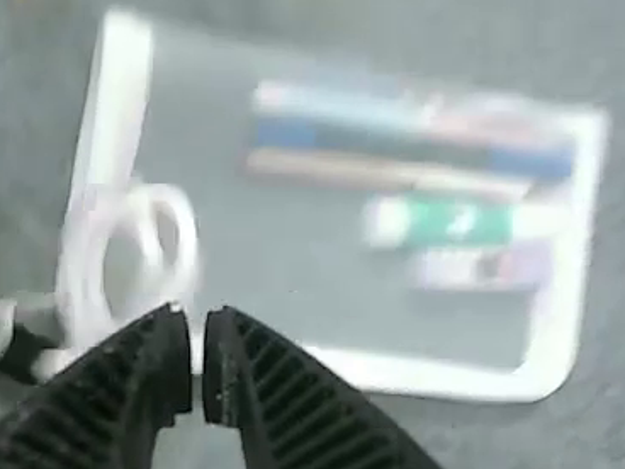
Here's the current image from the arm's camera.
Which is closer to where the photo was taken from, the surface at 466,395 or the surface at 36,308?
the surface at 36,308
Which is closer to where the photo was taken from, the surface at 21,247 or the surface at 445,79?
the surface at 21,247
If I'm looking through this camera, how far away is the surface at 238,221?
about 11.8 inches
